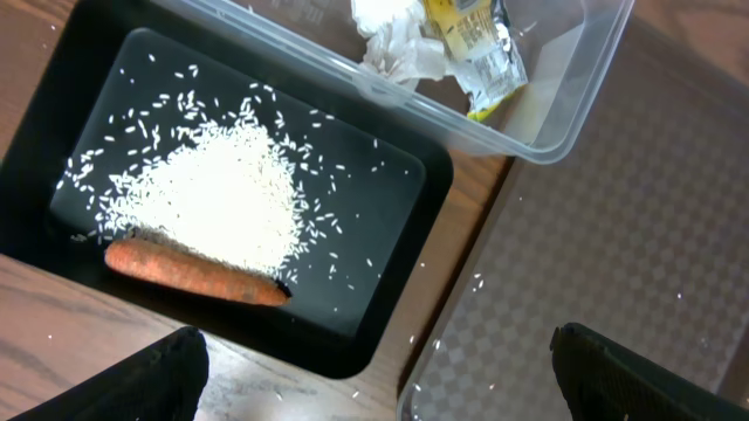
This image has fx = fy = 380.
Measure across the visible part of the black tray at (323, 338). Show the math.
Actual size ≈ 27.7 cm
Opposite edges: (29, 107), (416, 255)
Size in the image = √((416 − 29)² + (255 − 107)²) = 414 px
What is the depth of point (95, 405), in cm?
5.9
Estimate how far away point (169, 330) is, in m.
0.29
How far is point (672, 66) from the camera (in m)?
0.34
